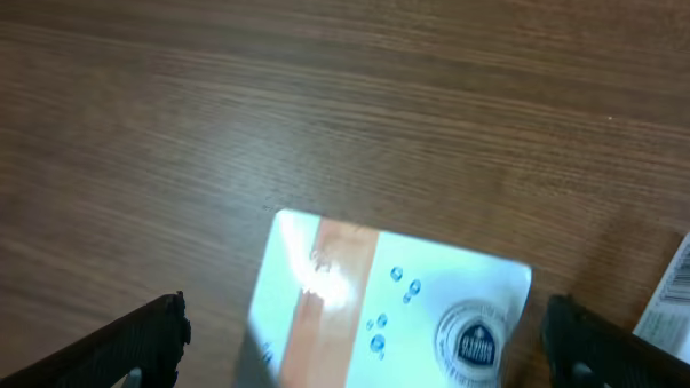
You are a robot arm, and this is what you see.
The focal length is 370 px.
> How far should the fingers shift up or down, in the wrist frame, to be in line with the small white box seen at [684, 324]?
down by 2.0 cm
> How much reach is still needed along the approach axis to get level with the small white box seen at [684, 324]?
~1.5 cm
